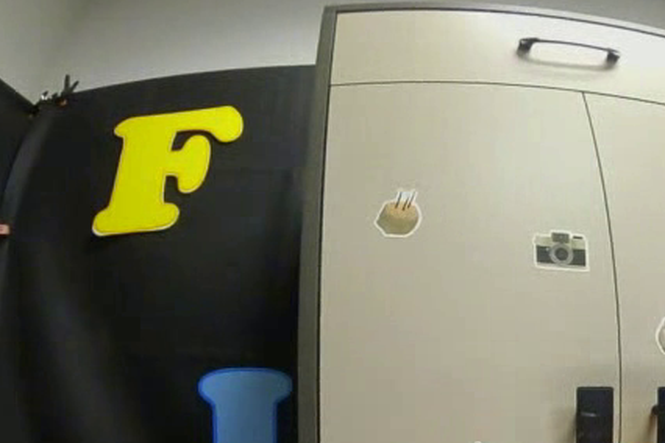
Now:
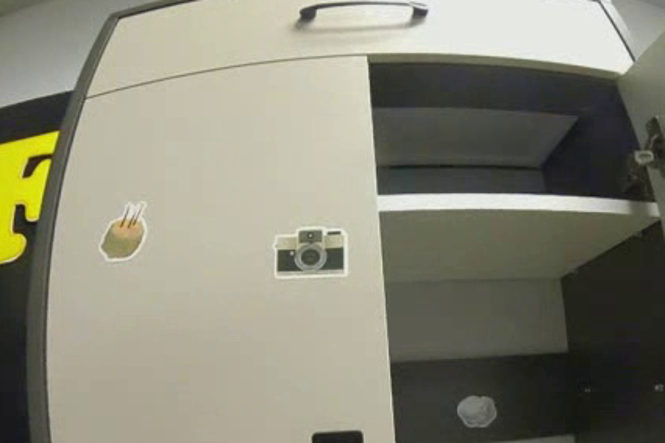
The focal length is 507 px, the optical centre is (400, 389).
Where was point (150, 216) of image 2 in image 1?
[422, 202]
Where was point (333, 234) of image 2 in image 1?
[577, 238]
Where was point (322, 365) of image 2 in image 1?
[573, 342]
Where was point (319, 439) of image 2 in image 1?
[582, 391]
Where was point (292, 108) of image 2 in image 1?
[531, 129]
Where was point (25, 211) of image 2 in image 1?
[178, 182]
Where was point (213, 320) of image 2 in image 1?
[485, 297]
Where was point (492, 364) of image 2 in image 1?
hidden
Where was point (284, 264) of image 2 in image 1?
[542, 257]
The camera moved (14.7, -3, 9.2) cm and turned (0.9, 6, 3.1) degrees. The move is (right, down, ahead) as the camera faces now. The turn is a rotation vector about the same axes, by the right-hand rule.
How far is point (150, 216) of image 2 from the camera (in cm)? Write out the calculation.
Same point in image 1: (422, 202)
Lens distortion: too large to triangulate
Estimated depth ~ 31.4 cm
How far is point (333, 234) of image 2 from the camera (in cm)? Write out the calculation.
Same point in image 1: (577, 238)
Lens distortion: too large to triangulate
Estimated depth ~ 32.6 cm
